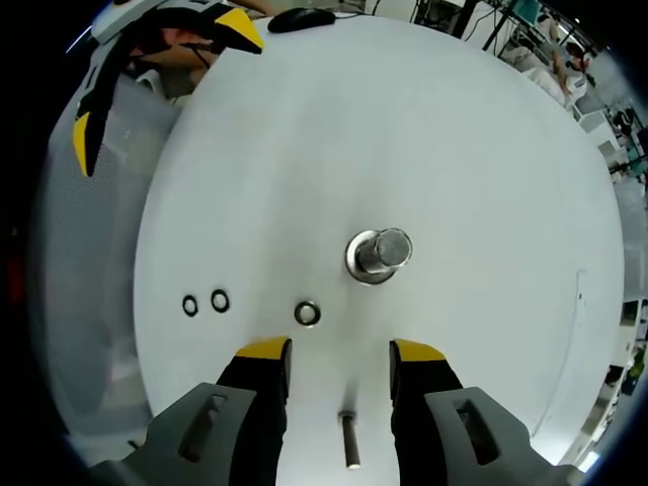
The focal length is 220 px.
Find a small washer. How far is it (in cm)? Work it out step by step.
Position in the image: (307, 304)
Opposite edges: (297, 304), (316, 323)
Size in the image = √((316 - 297)² + (323 - 304)²) = 27 px
Physical size ≈ 1.9 cm
Depth = focal length · physical size / size in the image = 220 · 1.9 / 27 = 15.5 cm
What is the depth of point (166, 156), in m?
0.172
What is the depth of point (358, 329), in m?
0.147
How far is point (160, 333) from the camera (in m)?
0.147
